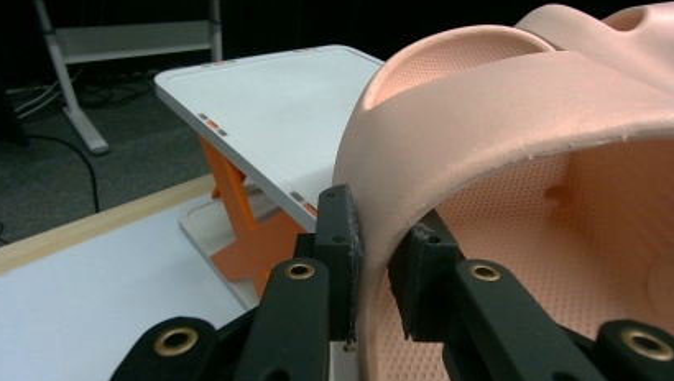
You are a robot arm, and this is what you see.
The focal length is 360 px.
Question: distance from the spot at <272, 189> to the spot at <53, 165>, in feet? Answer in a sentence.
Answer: I'd say 5.3 ft.

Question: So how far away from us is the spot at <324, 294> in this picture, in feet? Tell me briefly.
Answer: Around 0.2 ft.

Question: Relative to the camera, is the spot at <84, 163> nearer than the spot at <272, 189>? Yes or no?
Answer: no

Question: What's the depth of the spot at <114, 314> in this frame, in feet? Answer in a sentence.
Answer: The spot at <114, 314> sits about 1.0 ft away.

